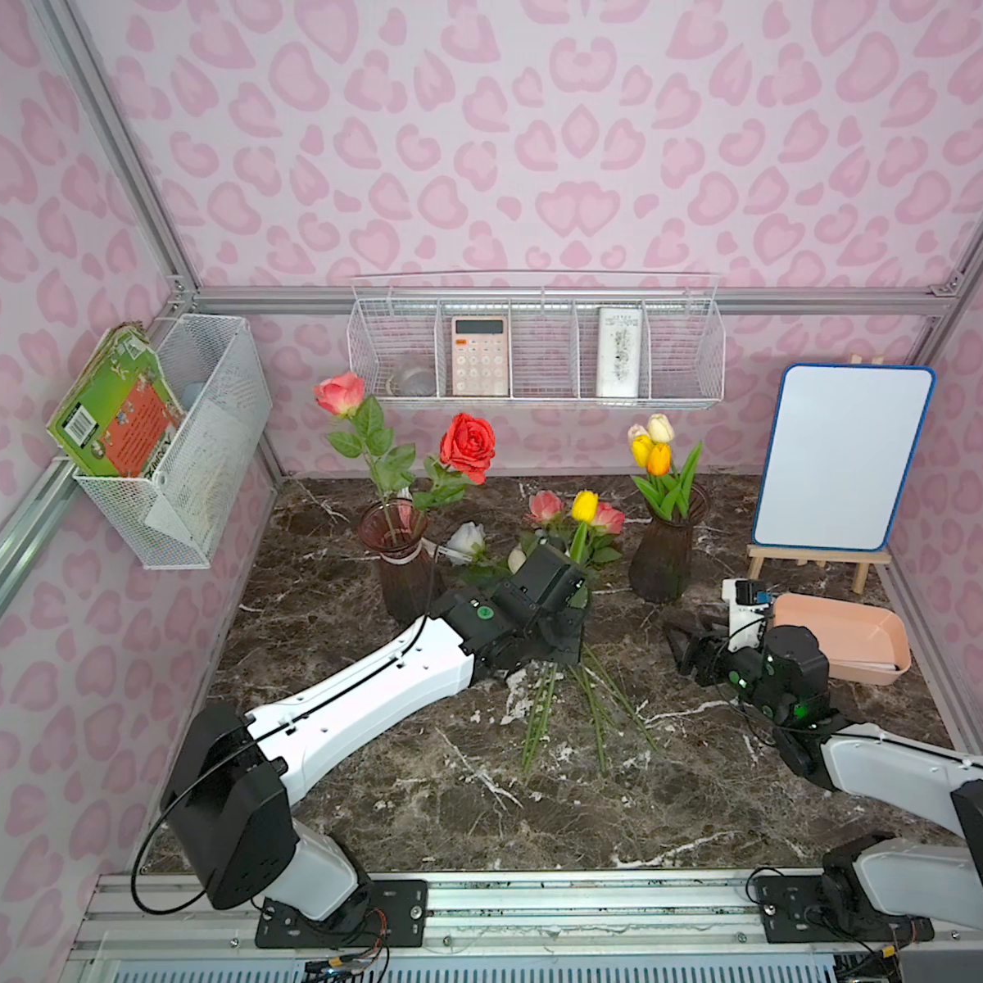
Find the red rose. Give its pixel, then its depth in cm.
(468, 443), 73.8 cm
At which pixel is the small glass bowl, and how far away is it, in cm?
(410, 382), 94.0 cm
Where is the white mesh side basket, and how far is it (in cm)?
(176, 518), 74.0 cm
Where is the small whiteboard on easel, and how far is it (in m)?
(832, 488), 0.961 m
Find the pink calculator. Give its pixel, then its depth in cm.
(482, 346), 95.4 cm
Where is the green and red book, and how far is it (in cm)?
(118, 418), 72.9 cm
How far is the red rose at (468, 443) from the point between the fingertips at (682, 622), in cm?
40.4
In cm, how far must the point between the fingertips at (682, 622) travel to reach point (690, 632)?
8.3
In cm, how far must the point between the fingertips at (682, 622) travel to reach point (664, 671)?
11.7
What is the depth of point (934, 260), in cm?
94.6
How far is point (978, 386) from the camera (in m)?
0.962
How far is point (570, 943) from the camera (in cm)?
73.3
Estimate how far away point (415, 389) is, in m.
0.983
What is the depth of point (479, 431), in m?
0.749
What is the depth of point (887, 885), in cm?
60.7
